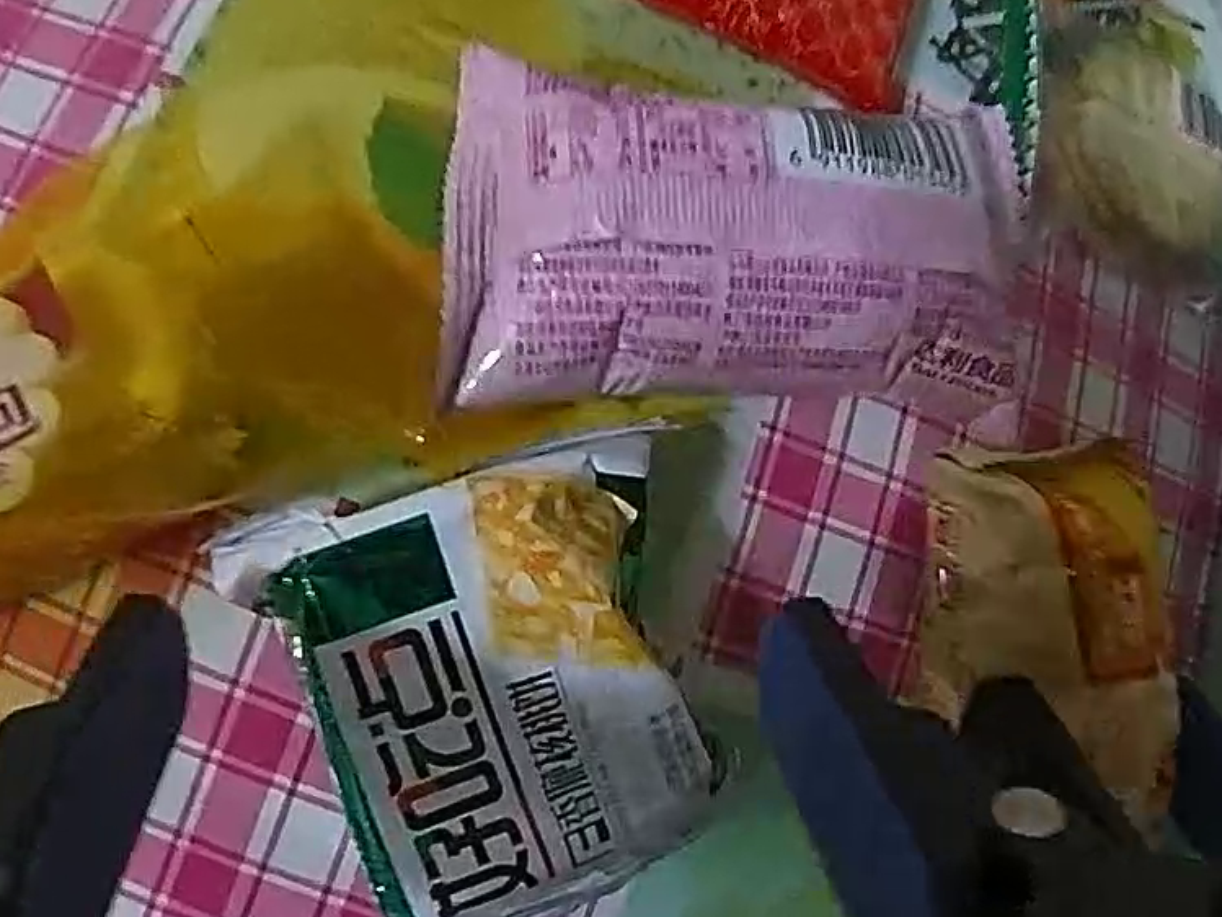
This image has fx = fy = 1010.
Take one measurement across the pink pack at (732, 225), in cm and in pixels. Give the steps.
Physical size ≈ 4.4 cm
Endpoints: (726, 393), (737, 106)
Apparent size = √((737 − 726)² + (393 − 106)²) = 287 px
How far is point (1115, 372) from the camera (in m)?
0.18
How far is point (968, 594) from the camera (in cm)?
14.5
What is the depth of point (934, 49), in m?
0.20
